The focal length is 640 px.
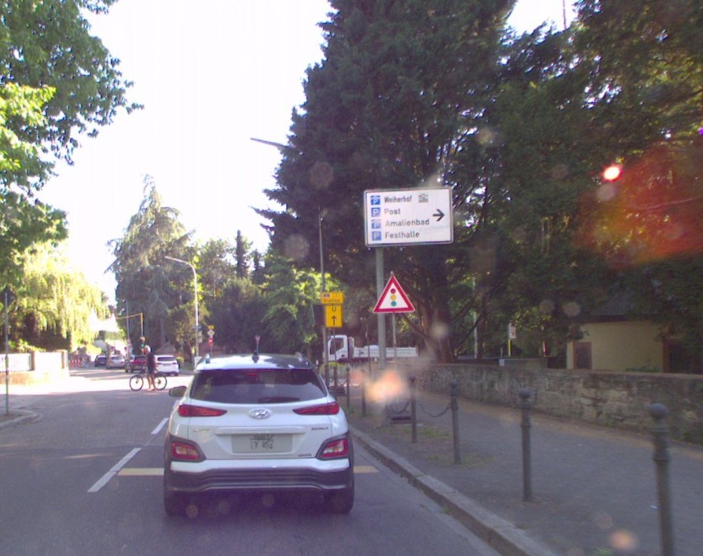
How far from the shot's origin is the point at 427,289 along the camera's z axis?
21574 millimetres

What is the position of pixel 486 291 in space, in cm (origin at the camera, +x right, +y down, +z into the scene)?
(421, 52, 2230)

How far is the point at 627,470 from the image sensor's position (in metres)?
7.39

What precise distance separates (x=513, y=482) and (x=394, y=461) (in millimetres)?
2037

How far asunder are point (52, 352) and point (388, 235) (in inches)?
1144

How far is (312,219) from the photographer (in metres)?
23.8

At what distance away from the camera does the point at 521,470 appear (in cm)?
760

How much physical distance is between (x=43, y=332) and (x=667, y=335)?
1273 inches

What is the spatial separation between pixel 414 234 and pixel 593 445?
6428 mm

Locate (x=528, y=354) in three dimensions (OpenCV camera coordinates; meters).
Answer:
(7.87, 3.63, 31.59)

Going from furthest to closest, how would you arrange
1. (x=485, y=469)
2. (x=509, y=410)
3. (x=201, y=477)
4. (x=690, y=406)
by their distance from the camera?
1. (x=509, y=410)
2. (x=690, y=406)
3. (x=485, y=469)
4. (x=201, y=477)

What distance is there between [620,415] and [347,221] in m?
13.4

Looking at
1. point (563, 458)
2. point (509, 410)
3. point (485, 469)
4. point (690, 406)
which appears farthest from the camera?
point (509, 410)

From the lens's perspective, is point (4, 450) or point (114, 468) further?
point (4, 450)

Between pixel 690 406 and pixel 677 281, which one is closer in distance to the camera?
pixel 690 406

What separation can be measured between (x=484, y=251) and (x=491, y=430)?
29.7ft

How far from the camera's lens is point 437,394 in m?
19.0

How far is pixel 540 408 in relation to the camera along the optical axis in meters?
13.4

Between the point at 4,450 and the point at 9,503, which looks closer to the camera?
the point at 9,503

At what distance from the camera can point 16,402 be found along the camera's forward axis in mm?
19411

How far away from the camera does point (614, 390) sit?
35.9 feet

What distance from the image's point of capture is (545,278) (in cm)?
1400

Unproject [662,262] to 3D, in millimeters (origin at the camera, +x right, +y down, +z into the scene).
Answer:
(5610, -185, 13376)
